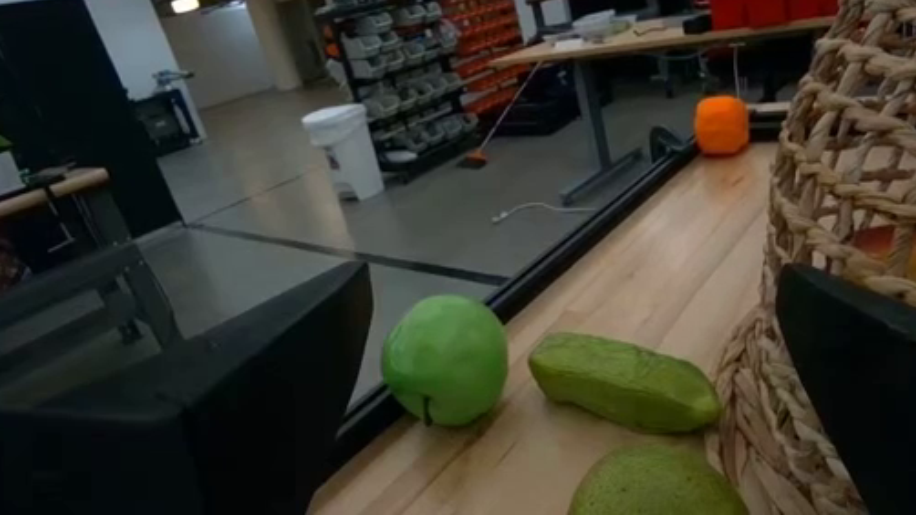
are your jaws left of the round green apple at (446,347)? True or false? Answer: false
what vertical direction in the picture gets the gripper away from the round green apple at (446,347), down or up? Answer: up
Would moving the gripper ahead by 0.09m leave its fingertips short of the round green apple at (446,347)? True or false? Answer: true
